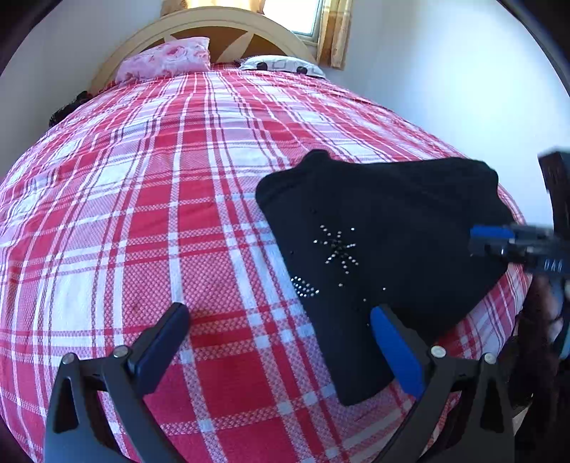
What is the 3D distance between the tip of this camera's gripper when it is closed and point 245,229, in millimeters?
59

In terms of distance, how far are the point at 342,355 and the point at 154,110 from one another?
480 mm

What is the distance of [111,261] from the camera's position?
120 millimetres

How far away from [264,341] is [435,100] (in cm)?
207.8

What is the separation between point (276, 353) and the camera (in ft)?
0.34

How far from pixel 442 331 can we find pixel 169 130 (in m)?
0.39

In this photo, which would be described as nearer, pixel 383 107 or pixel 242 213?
pixel 242 213

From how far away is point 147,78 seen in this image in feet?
2.40

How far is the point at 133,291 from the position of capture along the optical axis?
111mm

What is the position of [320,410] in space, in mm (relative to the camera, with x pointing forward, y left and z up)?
(87, -22, -87)

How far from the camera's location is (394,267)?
0.384ft

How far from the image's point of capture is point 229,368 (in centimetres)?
9.5

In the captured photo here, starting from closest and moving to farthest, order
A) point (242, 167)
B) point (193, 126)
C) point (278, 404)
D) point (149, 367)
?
point (149, 367), point (278, 404), point (242, 167), point (193, 126)

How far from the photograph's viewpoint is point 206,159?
0.23m

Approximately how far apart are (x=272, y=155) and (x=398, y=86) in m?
2.15

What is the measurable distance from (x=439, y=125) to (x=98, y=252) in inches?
80.78

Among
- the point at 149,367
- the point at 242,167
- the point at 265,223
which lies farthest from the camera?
the point at 242,167

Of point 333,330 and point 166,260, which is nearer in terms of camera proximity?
point 333,330

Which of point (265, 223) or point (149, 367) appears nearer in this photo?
point (149, 367)

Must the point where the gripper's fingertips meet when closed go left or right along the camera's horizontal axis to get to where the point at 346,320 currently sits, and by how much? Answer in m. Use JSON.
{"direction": "right", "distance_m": 0.036}

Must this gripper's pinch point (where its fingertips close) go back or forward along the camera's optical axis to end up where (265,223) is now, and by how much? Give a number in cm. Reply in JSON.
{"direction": "forward", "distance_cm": 3.9}

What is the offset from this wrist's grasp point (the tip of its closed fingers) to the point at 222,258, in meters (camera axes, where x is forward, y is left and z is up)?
(0.009, 0.036, 0.024)

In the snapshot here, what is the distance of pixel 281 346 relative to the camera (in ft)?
0.35

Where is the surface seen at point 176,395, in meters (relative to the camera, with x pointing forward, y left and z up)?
(0.080, 0.050, -0.076)

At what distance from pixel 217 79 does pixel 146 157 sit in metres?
0.75

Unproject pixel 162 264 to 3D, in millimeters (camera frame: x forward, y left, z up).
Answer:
(128, 76, -15)

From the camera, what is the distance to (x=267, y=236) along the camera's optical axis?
15.9 cm
